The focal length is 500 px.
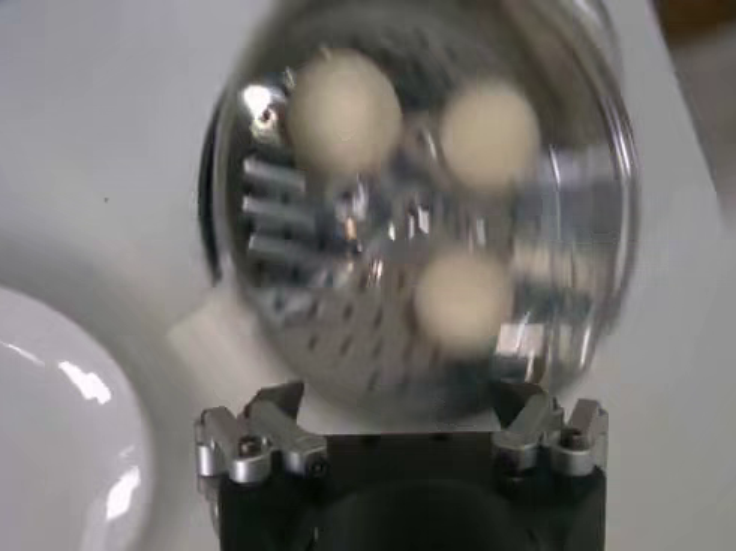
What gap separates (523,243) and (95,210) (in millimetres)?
351

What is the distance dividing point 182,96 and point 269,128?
6.55 inches

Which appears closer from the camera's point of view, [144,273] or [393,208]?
[393,208]

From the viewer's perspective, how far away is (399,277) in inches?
13.98

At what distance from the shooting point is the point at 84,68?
1.335 feet

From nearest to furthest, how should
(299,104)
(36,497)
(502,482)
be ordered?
(502,482) < (299,104) < (36,497)

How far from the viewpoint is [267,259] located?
32.1 cm

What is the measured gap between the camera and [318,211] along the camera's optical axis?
0.333m

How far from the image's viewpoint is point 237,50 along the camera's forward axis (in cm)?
45.1

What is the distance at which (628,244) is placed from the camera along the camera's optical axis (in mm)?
361

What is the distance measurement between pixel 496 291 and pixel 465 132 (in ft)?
0.373

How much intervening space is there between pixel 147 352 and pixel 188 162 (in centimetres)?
16.9

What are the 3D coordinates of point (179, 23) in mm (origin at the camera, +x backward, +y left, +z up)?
(-432, 162, 217)

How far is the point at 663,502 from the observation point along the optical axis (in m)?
0.685

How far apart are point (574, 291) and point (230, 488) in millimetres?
324

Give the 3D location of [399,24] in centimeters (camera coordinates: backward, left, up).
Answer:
(-33.9, -2.2, 17.2)

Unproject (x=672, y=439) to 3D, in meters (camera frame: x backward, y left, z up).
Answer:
(-0.689, -0.440, -0.237)

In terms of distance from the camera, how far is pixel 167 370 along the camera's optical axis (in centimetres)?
43.6

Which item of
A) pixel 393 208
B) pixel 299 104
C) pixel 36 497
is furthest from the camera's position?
pixel 36 497

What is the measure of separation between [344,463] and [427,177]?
252 millimetres

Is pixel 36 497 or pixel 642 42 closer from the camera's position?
pixel 36 497

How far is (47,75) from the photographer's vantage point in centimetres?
39.7

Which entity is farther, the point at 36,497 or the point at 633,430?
the point at 633,430
